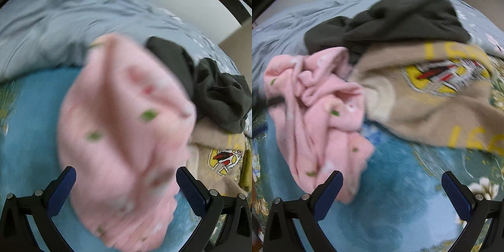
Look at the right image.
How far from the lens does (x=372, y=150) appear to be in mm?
218

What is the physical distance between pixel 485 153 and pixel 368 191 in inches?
11.42

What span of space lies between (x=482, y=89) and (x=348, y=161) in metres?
0.292

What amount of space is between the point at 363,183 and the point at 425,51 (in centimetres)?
27.5

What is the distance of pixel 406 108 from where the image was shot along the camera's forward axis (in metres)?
0.200

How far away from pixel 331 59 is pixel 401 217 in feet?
1.106

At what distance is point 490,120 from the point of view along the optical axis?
6.38 inches

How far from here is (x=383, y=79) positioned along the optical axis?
0.203 meters

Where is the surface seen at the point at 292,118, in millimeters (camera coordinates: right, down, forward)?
(-132, -14, 148)

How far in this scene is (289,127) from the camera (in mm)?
150

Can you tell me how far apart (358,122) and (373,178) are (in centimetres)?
11.0

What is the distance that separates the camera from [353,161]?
0.200 meters

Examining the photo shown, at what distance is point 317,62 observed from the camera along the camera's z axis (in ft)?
0.582

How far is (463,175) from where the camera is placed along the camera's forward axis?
19.4cm

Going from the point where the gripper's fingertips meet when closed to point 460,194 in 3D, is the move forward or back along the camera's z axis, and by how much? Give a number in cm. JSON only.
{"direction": "back", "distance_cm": 6.9}

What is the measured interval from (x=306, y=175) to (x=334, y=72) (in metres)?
0.199

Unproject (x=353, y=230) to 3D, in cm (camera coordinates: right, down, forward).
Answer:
(-6.6, 24.4, 19.5)

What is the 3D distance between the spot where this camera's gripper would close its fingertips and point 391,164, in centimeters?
9.6

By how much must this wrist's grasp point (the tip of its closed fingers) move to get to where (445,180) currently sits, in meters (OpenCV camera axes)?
(0.044, 0.003, -0.040)

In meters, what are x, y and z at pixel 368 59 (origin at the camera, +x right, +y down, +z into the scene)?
(-0.020, -0.119, 0.191)

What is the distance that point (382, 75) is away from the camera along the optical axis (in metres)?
0.200

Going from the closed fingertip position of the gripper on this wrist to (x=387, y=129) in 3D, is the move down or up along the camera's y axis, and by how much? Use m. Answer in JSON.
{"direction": "up", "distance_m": 0.038}
